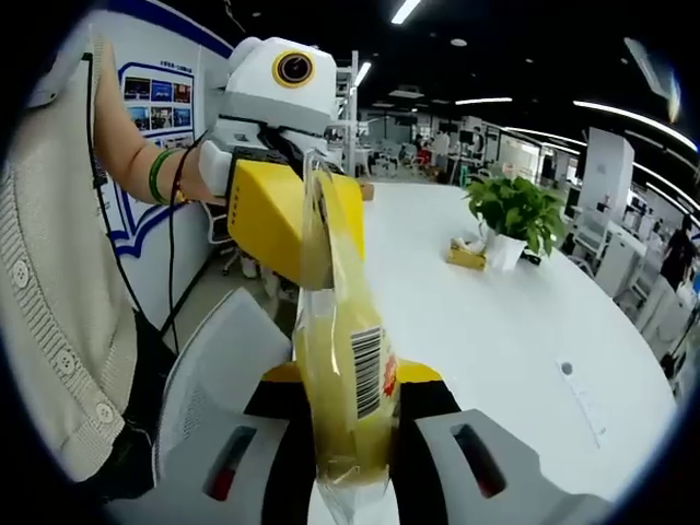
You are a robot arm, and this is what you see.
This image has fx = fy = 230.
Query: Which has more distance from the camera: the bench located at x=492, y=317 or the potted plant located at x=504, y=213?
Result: potted plant
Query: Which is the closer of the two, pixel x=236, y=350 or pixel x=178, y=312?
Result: pixel x=236, y=350
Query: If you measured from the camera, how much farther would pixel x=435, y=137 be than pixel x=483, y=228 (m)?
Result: 4.483
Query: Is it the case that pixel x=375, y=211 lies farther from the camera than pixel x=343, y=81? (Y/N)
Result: N
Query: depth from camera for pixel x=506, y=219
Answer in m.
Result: 0.528
